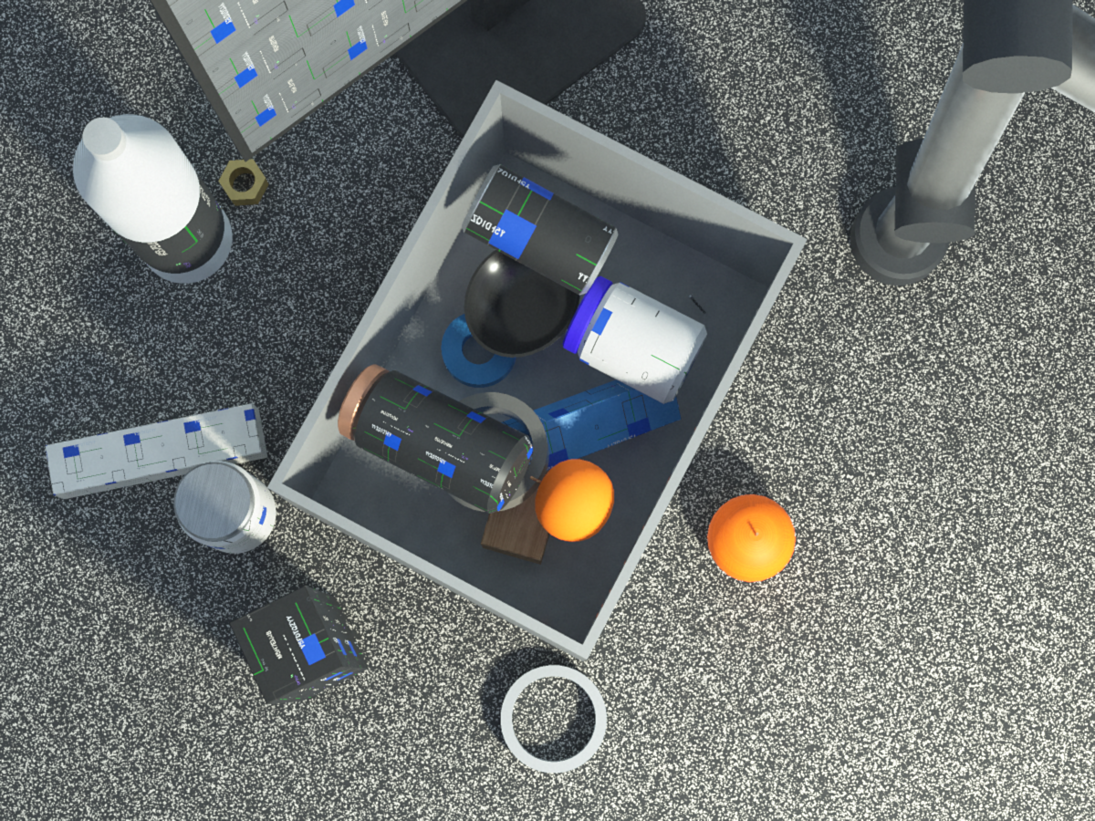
[INFO] the can at (539, 229) z-depth: 1.4 m
[INFO] nearer to lens (the nut at (238, 170) / the bottle at (151, 197)): The bottle
[INFO] the jar at (224, 507) depth value: 1.5 m
[INFO] distance camera to the spot at pixel (422, 240): 1.5 m
[INFO] distance from the can at (539, 229) to the nut at (238, 170): 0.3 m
[INFO] depth of the spot at pixel (283, 141): 1.6 m
[INFO] range the jar at (224, 507) to the bottle at (151, 197): 0.3 m
